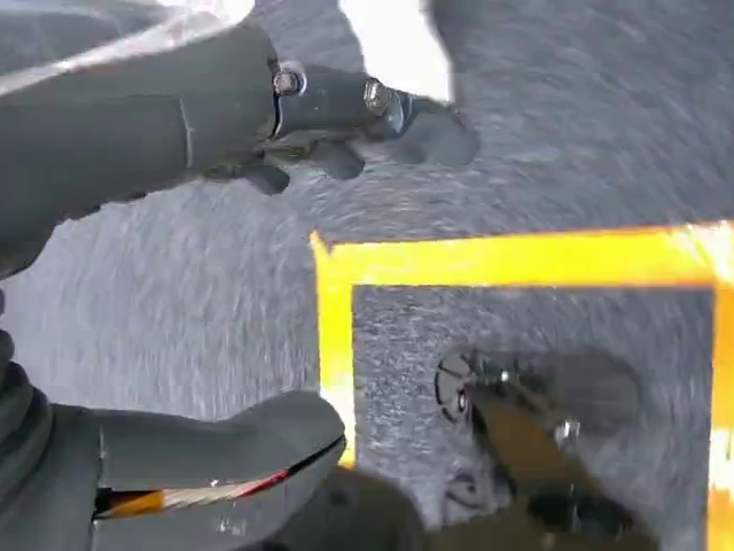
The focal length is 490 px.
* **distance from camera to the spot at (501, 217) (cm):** 34.6
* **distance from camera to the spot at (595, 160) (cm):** 31.8
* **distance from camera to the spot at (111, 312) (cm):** 52.4
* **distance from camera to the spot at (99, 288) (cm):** 52.8
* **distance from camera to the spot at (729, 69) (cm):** 28.7
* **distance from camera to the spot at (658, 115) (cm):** 30.2
